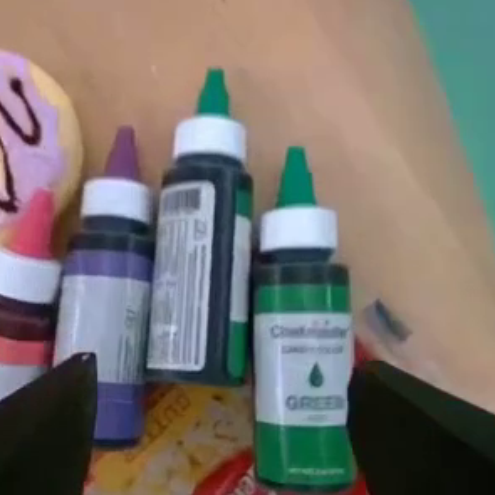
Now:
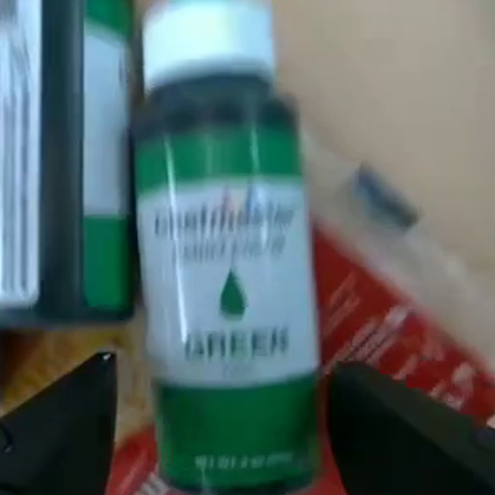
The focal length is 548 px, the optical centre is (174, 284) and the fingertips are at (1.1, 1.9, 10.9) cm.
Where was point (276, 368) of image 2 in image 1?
[338, 418]
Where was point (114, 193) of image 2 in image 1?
[242, 311]
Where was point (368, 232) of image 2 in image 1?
[379, 341]
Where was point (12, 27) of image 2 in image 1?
[195, 211]
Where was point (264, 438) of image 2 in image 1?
[329, 458]
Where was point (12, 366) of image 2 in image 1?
[148, 408]
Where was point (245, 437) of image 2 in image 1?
[320, 456]
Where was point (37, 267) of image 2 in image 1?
[205, 350]
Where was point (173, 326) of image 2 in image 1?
[277, 390]
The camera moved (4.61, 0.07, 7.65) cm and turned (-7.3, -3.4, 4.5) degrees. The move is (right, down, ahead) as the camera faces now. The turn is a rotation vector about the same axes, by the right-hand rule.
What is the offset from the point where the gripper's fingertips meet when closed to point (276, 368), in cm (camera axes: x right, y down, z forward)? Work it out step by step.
Same point in image 1: (338, 418)
Lens distortion: small
Corrected for the turn = (338, 418) rotated by (7.3, 3.4, -4.5) degrees = (378, 333)
Parallax in x = 378 − 276 = 102 px
Pixels from centre = 378 − 174 = 204 px
Depth = (focal length × move right − pixels from centre × move ahead) ÷ parallax = (548 × 4.61 − 204 × 7.65) ÷ 102 = (2526.28 − 1560.6) ÷ 102 = 965.68 ÷ 102 = 9.5 cm
Right of the camera = (x − centre x) × depth ÷ focal length = (276 − 174) × 9.5 ÷ 548 = 1.8 cm
Down from the camera = (y − centre y) × depth ÷ focal length = (368 − 284) × 9.5 ÷ 548 = 1.5 cm
Offset = (right, down, depth) − fingertips = (1.8, 1.5, 9.5) − (1.1, 1.9, 10.9) = (0.7, -0.4, -1.4) cm
If I closed now, would that point be between the fingertips? yes
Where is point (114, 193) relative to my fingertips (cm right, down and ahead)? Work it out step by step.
Same point in image 1: (242, 311)
Lens distortion: small
Corrected for the turn = (242, 311) rotated by (7.3, 3.4, -4.5) degrees = (275, 234)
Parallax in x = 275 − 114 = 161 px
Pixels from centre = 275 − 174 = 101 px
Depth = (focal length × move right − pixels from centre × move ahead) ÷ parallax = (548 × 4.61 − 101 × 7.65) ÷ 161 = (2526.28 − 772.65) ÷ 161 = 1753.63 ÷ 161 = 10.9 cm
Right of the camera = (x − centre x) × depth ÷ focal length = (114 − 174) × 10.9 ÷ 548 = -1.2 cm
Down from the camera = (y − centre y) × depth ÷ focal length = (193 − 284) × 10.9 ÷ 548 = -1.8 cm
Offset = (right, down, depth) − fingertips = (-1.2, -1.8, 10.9) − (1.1, 1.9, 10.9) = (-2.3, -3.7, 0.0) cm
If I closed now, would that point be between the fingertips? no
